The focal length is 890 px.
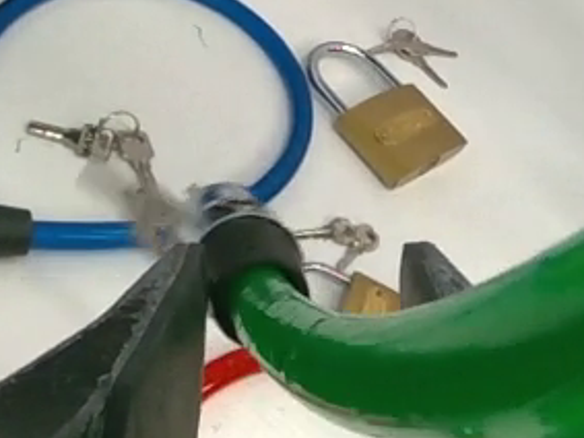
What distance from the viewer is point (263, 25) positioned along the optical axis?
0.519 m

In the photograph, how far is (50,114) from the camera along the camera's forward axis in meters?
0.434

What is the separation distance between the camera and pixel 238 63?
504mm

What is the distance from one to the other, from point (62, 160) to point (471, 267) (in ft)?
0.717

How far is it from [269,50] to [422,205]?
126 mm

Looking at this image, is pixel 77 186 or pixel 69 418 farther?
pixel 77 186

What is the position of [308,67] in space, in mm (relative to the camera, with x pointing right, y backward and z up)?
(10, -524, 90)

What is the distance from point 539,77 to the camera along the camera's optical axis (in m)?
0.611

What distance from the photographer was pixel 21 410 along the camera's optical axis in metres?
0.084

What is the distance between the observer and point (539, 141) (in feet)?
1.864

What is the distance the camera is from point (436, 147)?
505mm

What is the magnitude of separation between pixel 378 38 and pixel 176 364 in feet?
1.579

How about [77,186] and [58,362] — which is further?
[77,186]

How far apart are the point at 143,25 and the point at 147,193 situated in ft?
0.386

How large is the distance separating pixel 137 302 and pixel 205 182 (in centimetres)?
33.4

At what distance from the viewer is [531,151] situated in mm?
557

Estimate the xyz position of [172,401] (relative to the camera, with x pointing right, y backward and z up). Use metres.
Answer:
(-0.014, -0.109, -0.022)

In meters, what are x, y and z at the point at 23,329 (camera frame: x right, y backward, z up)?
(-0.108, -0.366, -0.044)

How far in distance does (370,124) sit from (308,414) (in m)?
0.178

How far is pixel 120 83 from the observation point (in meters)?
0.463
